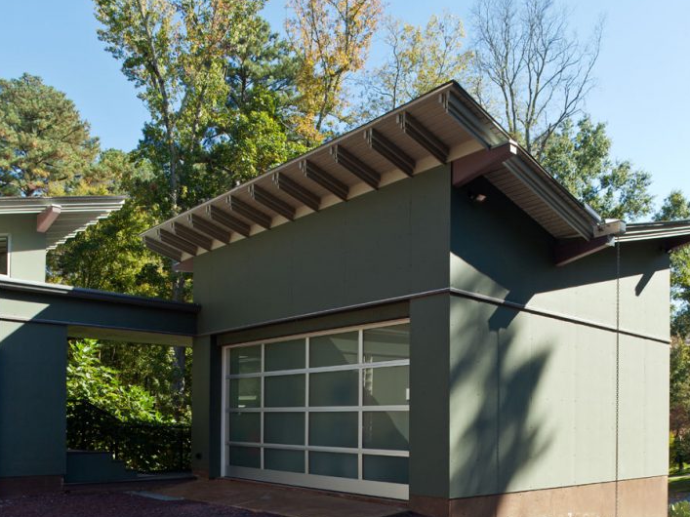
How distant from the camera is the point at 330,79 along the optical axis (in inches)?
1005

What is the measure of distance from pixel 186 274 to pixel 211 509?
48.2 ft

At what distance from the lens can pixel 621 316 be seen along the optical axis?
11876 mm

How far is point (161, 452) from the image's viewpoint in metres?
15.0

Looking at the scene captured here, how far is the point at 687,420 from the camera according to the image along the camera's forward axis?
3665 cm

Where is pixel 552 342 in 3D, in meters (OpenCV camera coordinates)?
(2.90, 1.18, 10.32)

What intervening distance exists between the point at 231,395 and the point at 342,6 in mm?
16244

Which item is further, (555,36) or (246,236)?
(555,36)

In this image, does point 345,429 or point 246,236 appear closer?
point 345,429

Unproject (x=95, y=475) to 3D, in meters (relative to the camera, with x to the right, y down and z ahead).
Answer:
(-4.17, 3.63, 12.11)

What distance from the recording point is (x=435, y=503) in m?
8.55

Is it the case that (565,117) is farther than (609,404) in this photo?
Yes

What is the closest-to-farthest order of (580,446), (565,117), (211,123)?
1. (580,446)
2. (211,123)
3. (565,117)

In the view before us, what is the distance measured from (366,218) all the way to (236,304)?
361 cm

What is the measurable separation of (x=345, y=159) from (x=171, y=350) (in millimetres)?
17761

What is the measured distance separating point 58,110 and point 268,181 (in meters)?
29.1

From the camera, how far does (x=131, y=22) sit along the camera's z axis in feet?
74.5

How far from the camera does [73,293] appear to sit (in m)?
11.9

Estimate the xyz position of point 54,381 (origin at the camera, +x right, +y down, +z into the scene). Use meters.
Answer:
(-4.62, 1.96, 11.53)

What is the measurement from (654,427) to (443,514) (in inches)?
226

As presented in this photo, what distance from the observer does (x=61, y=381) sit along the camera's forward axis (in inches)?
457

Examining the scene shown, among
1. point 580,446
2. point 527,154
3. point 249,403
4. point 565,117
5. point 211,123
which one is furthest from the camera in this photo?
point 565,117

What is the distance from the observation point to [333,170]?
33.4 feet
